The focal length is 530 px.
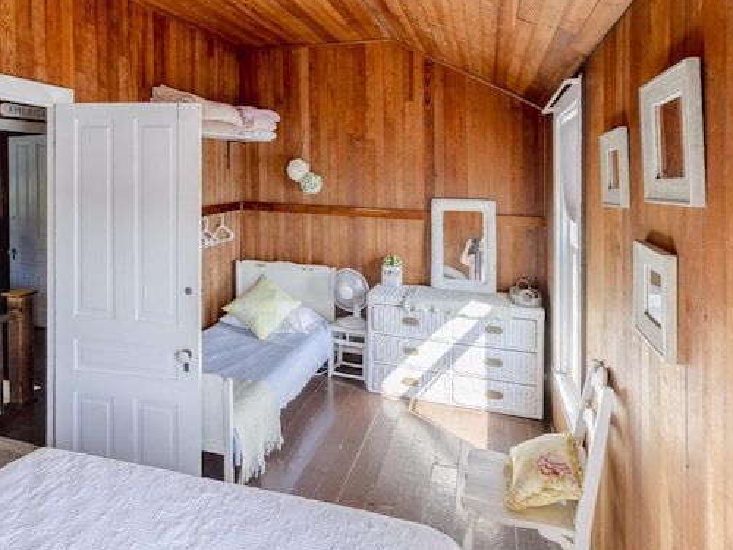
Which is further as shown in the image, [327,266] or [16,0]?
[327,266]

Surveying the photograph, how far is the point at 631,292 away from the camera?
1.77 metres

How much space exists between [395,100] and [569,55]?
209 cm

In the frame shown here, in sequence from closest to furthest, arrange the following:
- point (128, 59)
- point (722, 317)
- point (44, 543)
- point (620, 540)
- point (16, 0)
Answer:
point (722, 317) < point (44, 543) < point (620, 540) < point (16, 0) < point (128, 59)

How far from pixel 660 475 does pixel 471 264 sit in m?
2.87

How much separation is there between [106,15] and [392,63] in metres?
2.16

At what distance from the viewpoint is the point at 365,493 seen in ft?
9.43

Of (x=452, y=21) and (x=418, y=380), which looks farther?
(x=418, y=380)

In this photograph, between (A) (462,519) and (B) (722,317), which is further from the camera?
(A) (462,519)

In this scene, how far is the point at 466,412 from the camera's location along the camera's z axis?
3.96 m

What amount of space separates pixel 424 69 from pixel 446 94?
0.87 feet

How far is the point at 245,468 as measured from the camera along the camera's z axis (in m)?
2.83

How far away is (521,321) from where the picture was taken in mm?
3826

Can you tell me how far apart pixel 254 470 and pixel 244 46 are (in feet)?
11.1

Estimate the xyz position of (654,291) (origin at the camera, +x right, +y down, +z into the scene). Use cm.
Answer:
(77, 4, 147)

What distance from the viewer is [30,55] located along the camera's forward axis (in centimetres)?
247

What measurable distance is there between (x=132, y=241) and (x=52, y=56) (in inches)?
39.8

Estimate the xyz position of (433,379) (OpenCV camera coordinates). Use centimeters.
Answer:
(50, 79, 407)

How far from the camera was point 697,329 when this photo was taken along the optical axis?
3.97 feet

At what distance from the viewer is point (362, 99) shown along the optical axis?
4.38m

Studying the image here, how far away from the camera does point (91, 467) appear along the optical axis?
1939 mm

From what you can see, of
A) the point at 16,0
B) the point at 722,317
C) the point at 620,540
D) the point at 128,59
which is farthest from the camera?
the point at 128,59

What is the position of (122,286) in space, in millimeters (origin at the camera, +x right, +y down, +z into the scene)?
(-1260, 60, 2683)
